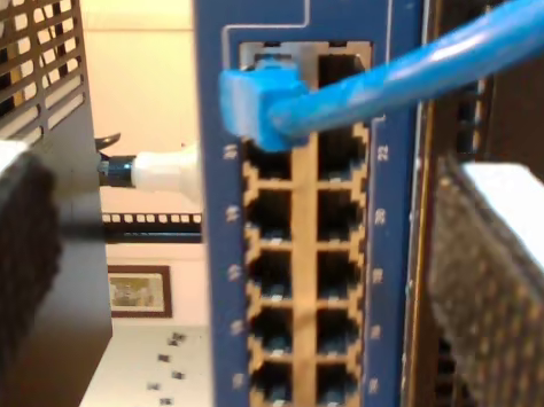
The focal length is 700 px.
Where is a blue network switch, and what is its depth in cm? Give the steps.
Position in the image: (309, 224)
Edges: (204, 171), (411, 171)
Apparent span = 411 − 204 = 207 px
Actual span ≈ 4.3 cm
Depth = focal length × actual span ÷ apparent span = 700 × 4.3 ÷ 207 = 14.5 cm
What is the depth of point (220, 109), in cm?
13.8
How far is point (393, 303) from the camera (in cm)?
15.6
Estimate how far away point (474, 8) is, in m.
0.12
